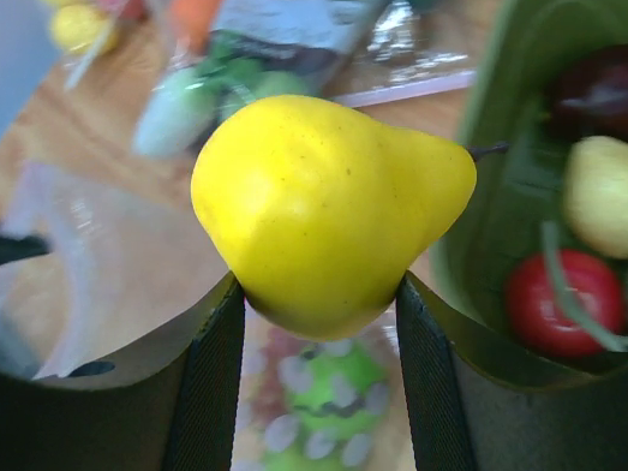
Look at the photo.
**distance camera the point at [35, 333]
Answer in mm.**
580 millimeters

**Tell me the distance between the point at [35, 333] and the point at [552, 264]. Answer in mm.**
581 millimeters

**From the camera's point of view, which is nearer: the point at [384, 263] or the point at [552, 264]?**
the point at [384, 263]

